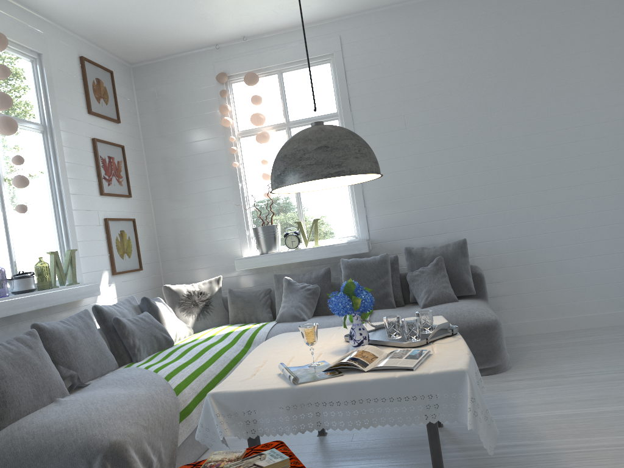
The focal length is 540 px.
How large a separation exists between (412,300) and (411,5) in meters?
3.14

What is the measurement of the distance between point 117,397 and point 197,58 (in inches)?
169

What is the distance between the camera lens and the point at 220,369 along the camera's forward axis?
417 centimetres

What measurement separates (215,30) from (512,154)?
3.41 meters

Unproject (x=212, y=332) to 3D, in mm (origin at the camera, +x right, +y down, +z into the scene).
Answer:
(-971, 864, 5268)

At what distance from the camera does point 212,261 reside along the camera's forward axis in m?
6.34

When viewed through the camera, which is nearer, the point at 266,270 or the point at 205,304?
the point at 205,304

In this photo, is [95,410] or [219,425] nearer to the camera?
[219,425]

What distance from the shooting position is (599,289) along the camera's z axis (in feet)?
18.2

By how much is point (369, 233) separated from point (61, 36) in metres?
3.66

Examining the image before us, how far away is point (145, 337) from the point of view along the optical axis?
4.53 metres

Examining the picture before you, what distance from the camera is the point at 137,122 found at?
6.41 metres

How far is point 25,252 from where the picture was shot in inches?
173

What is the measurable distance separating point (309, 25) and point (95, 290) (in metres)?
3.61

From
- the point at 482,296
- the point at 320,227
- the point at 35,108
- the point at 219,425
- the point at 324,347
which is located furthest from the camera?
the point at 320,227

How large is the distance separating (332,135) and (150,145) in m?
4.35

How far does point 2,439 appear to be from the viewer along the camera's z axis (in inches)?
114

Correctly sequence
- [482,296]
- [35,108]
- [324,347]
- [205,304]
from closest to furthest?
[324,347]
[35,108]
[482,296]
[205,304]

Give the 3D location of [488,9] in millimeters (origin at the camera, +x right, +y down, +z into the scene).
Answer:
(1842, -2447, 5640)

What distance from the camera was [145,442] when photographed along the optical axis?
2.94 metres

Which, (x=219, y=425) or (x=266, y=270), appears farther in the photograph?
(x=266, y=270)

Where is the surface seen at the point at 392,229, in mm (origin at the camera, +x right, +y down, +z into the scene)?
(878, -157, 5917)

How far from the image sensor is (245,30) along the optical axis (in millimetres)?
5921
